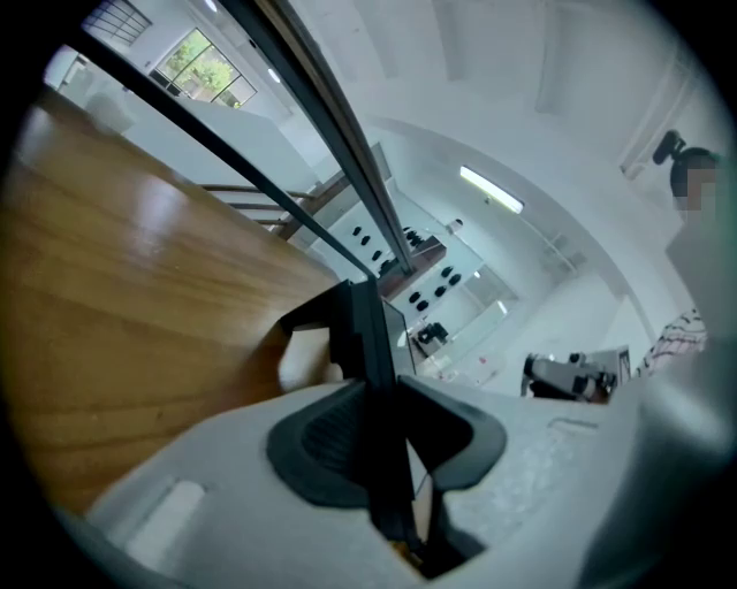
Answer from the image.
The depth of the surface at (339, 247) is 58 centimetres.
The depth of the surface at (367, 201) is 51 centimetres.
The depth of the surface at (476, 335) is 283 centimetres.
